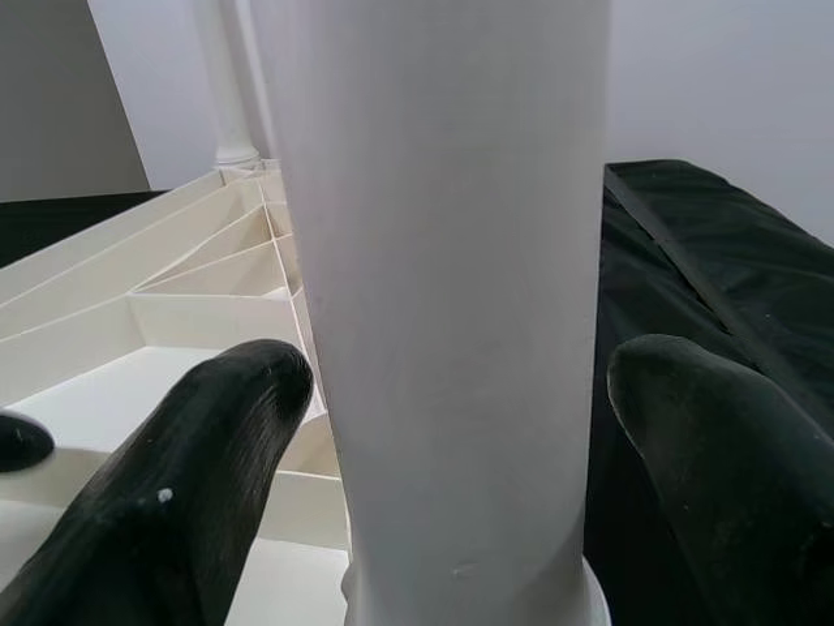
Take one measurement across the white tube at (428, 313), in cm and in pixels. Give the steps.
Physical size: about 4.2 cm
Edge pixels: (312, 313), (594, 313)
Size in pixels = 594 - 312 = 282 px
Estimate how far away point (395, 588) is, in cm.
8.6
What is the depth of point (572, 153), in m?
0.06
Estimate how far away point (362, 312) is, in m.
0.07
